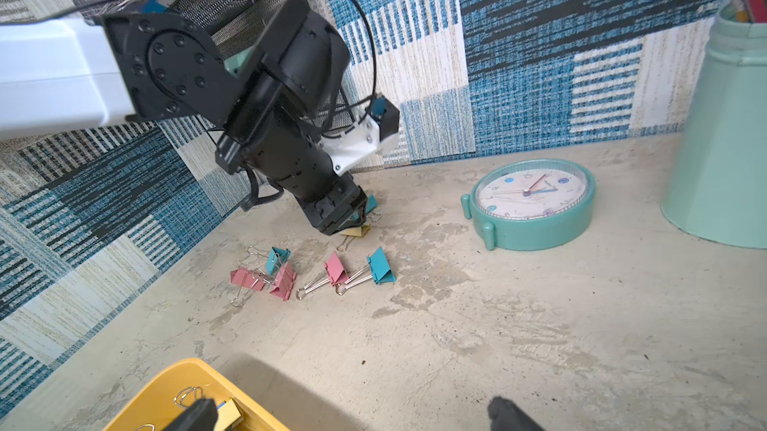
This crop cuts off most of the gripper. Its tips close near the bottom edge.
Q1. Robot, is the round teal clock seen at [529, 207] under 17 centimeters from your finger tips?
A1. nope

